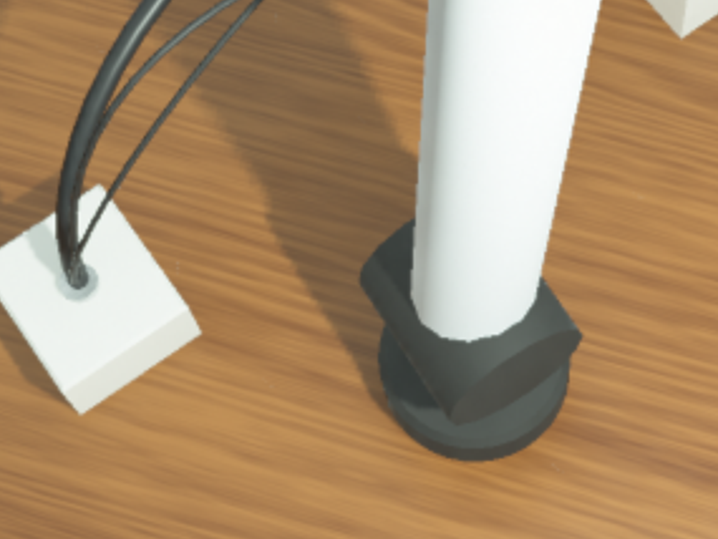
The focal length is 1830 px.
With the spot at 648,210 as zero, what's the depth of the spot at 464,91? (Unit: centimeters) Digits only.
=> -35.8
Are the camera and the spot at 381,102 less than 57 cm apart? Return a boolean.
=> False
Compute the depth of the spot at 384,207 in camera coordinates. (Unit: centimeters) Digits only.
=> 98.6
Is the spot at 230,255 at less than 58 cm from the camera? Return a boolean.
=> False
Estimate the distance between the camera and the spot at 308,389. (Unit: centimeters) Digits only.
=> 95.4
